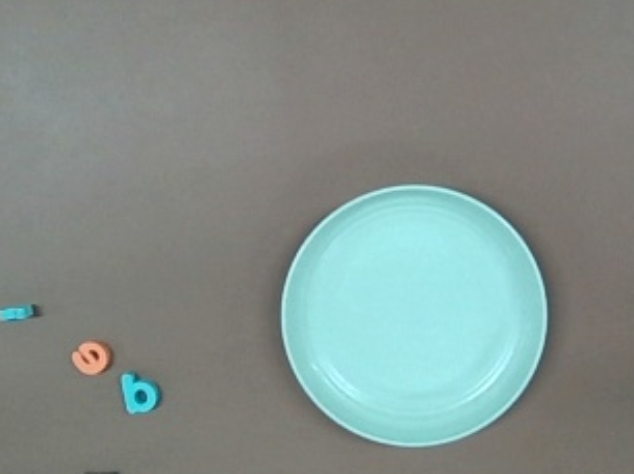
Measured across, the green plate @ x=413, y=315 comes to 201 millimetres.
